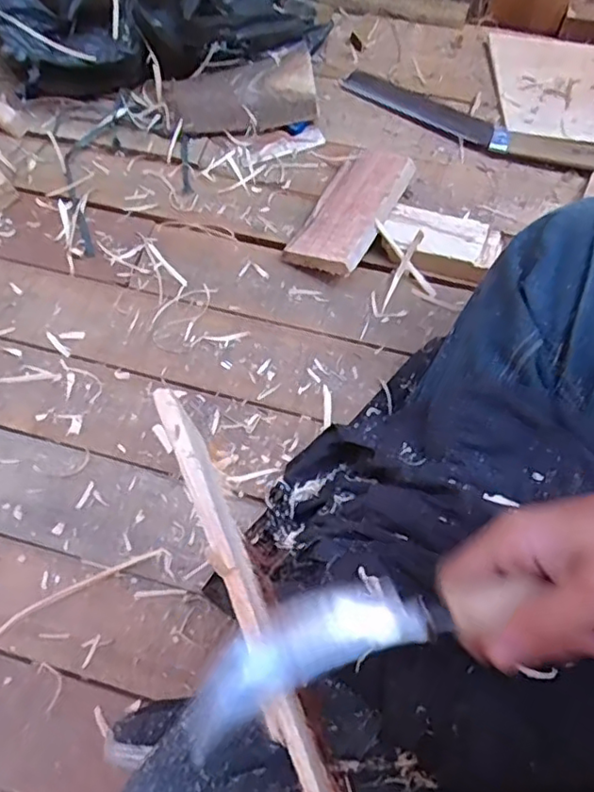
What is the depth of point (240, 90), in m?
0.68
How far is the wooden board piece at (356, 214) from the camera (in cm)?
62.8
